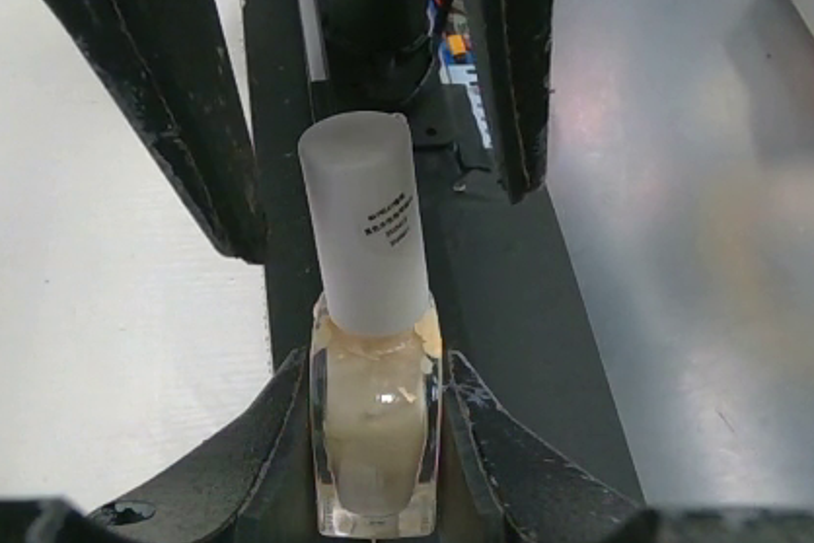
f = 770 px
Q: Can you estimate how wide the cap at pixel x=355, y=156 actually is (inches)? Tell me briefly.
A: I'd put it at 0.6 inches.
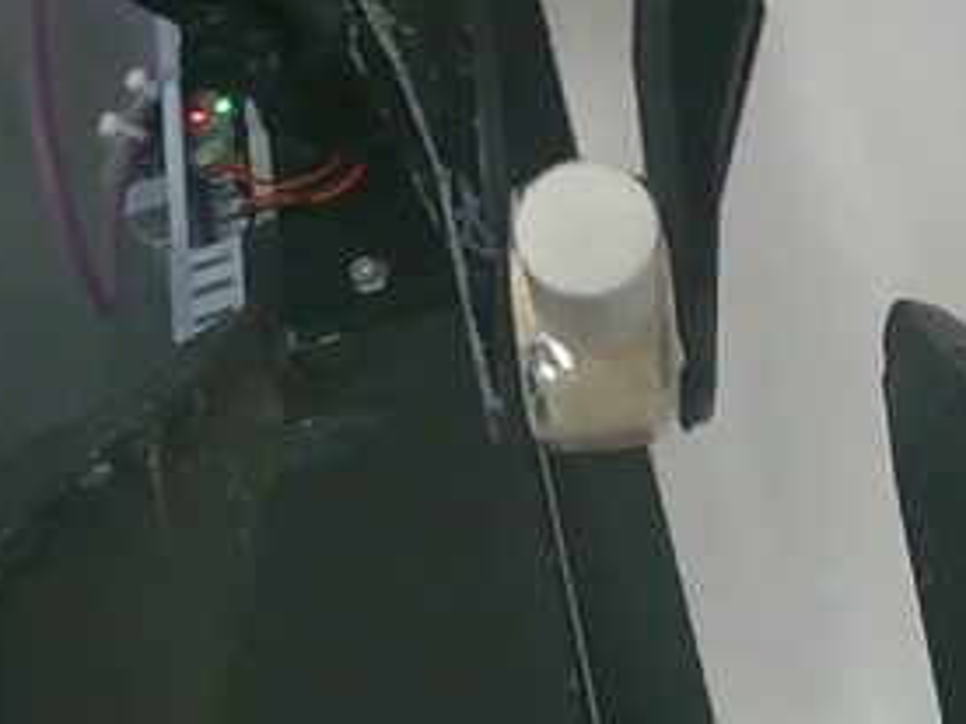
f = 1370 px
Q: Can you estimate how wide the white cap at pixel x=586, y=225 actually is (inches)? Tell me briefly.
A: I'd put it at 0.6 inches.
